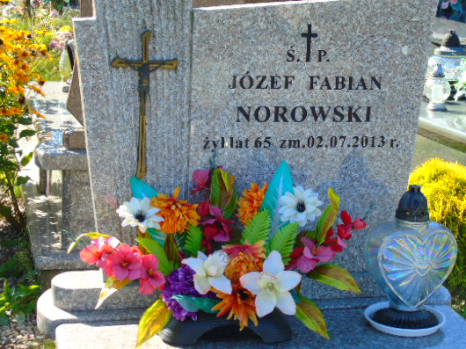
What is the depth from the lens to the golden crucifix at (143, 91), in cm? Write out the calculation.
Edges: (172, 58), (137, 178)
Real size parallel to the image plane ≈ 27.7 cm
Apparent size = √((172 - 137)² + (178 - 58)²) = 125 px
Focal length ≈ 1010 px
Depth = focal length · real size / apparent size = 1010 · 27.7 / 125 = 223.8 cm
